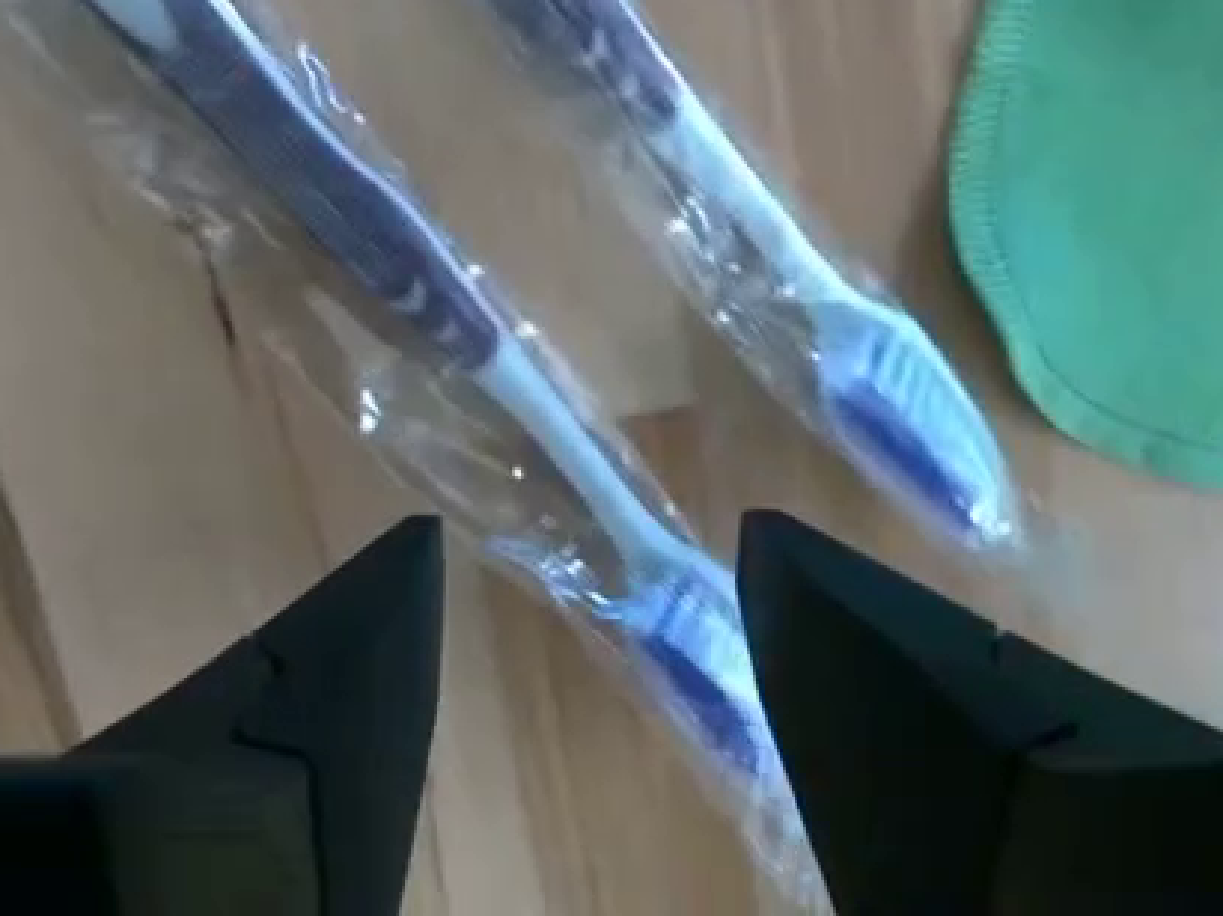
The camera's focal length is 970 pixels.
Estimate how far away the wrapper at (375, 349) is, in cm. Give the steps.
True size ~ 2.3 cm
Endpoints: (322, 397), (474, 263)
Apparent size = sqrt((474 - 322)**2 + (397 - 263)**2) = 203 px
Depth = focal length * true size / apparent size = 970 * 2.3 / 203 = 11.0 cm
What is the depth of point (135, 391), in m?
0.108
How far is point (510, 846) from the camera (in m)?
0.124
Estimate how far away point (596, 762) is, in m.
0.123
